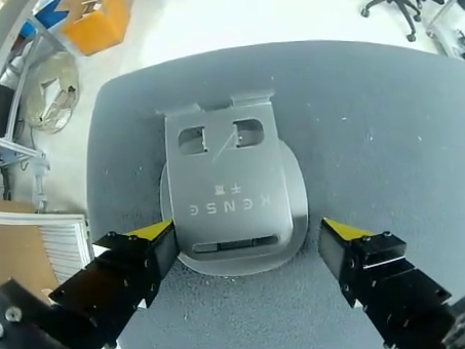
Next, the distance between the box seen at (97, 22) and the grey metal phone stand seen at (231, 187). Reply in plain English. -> The real-world distance between the box seen at (97, 22) and the grey metal phone stand seen at (231, 187) is approximately 137.5cm.
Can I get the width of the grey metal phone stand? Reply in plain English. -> The real width of the grey metal phone stand is roughly 8.6cm.
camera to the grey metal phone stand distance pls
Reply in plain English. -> Measured from the camera, the grey metal phone stand is 10.6cm away.
